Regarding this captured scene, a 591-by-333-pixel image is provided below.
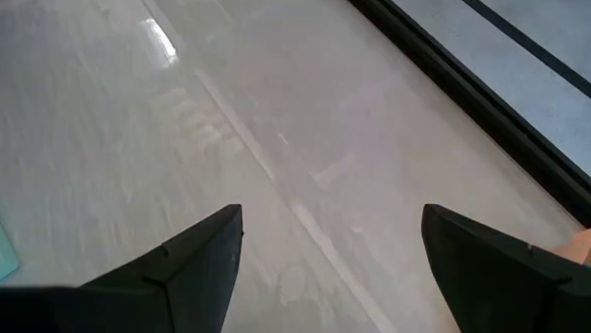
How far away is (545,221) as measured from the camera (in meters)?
0.260

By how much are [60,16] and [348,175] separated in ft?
1.143

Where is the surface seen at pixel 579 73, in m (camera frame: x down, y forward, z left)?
(-0.359, 1.245, -1.105)

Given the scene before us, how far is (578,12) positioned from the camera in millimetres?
1391

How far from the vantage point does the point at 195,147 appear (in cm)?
28.4

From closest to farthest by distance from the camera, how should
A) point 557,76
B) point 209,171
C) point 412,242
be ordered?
point 412,242 → point 209,171 → point 557,76

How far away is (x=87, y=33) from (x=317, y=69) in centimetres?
24.2

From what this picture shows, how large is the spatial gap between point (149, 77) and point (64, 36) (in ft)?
0.364

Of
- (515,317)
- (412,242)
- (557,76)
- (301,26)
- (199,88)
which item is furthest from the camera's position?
(557,76)

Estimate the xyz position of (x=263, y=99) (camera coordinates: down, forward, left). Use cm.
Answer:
(-6.3, 30.7, 3.0)

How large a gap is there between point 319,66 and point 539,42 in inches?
56.90

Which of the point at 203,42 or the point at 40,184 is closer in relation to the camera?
the point at 40,184

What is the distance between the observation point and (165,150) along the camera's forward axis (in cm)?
28.3

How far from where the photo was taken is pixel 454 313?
0.088 meters

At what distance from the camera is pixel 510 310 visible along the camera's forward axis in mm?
68

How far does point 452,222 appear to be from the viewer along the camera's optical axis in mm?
89

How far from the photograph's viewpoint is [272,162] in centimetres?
27.9

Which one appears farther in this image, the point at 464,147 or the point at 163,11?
the point at 163,11

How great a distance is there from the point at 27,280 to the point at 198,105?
187 millimetres

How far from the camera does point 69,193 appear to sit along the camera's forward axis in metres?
0.265

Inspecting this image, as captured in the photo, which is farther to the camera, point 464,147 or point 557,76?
point 557,76

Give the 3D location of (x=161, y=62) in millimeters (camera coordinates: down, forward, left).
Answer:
(-103, 323, 133)

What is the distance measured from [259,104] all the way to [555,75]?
1465mm
